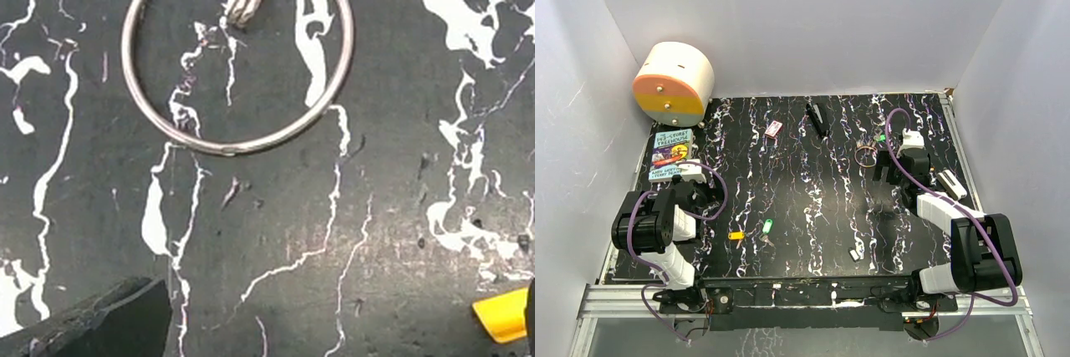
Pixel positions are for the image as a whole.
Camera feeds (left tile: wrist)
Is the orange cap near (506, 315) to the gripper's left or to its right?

right

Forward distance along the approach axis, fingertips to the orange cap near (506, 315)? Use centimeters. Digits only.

1.7

